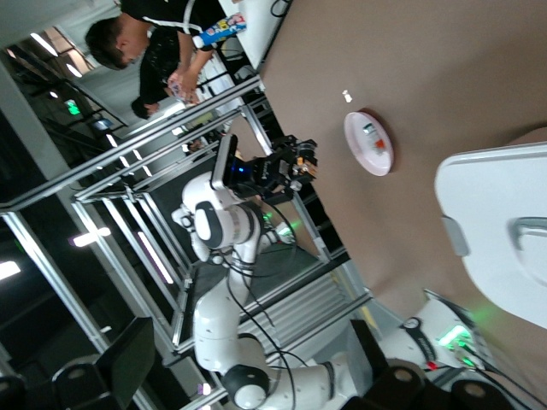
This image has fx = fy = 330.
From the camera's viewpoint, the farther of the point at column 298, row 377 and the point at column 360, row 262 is the point at column 360, row 262.
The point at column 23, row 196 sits 1.31 meters from the camera.
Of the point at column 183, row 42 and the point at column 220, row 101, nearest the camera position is the point at column 220, row 101.
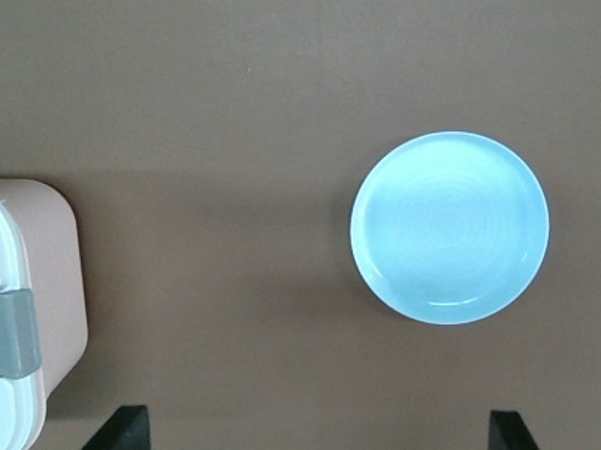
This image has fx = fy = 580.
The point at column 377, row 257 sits 0.55 meters from the camera.
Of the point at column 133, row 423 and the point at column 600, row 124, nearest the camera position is the point at column 133, row 423.
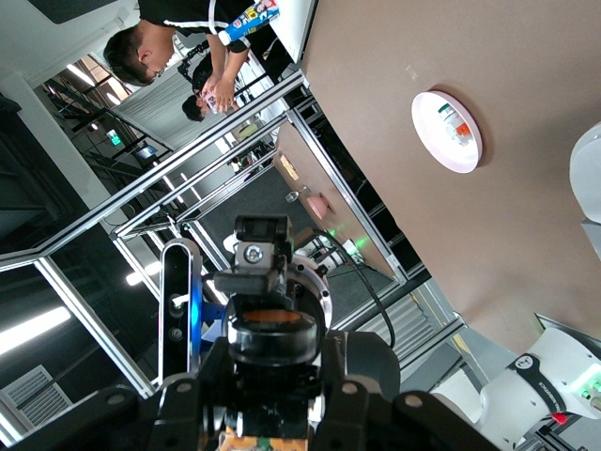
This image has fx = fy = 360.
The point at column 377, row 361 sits 0.31 meters from the camera.
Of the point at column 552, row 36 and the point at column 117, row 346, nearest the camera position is the point at column 552, row 36.
